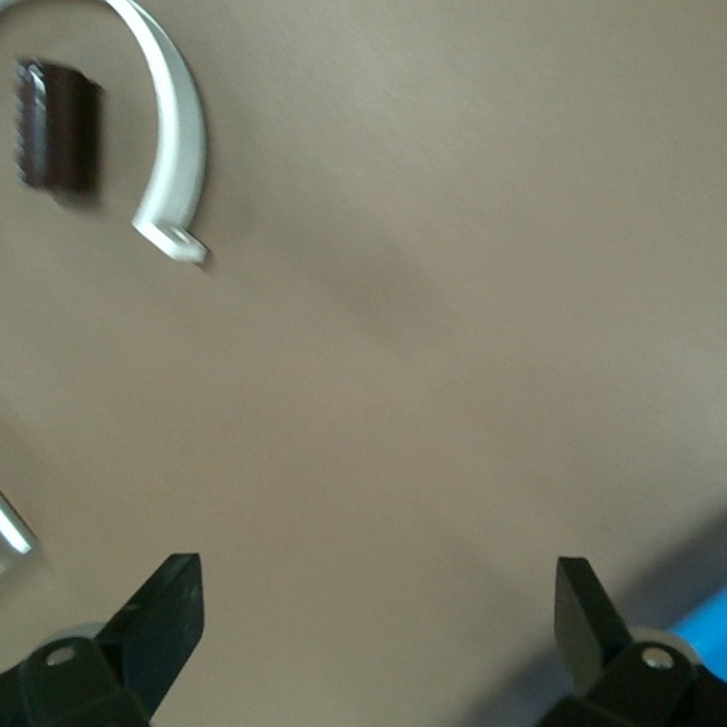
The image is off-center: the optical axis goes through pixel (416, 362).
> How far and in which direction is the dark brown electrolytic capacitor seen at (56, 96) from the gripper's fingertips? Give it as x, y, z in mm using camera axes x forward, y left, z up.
131, 169, 195
